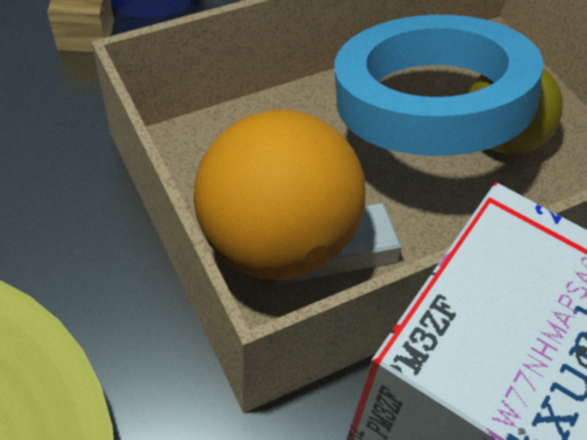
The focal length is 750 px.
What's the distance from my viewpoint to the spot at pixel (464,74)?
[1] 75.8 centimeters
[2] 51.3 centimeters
2
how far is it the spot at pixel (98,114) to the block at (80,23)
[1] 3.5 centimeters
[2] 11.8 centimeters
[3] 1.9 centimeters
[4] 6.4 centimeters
4
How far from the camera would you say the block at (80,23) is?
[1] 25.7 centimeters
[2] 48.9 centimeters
2
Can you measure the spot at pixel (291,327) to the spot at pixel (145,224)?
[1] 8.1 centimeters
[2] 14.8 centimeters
2
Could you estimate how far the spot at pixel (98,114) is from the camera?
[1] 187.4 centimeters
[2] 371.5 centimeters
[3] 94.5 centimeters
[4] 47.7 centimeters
4
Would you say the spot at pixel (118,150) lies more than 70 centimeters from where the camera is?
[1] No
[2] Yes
1
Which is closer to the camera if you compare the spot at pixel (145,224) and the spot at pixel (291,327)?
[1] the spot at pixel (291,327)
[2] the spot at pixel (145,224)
1
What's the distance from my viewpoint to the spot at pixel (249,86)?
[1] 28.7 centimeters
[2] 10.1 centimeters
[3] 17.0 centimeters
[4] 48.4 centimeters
4
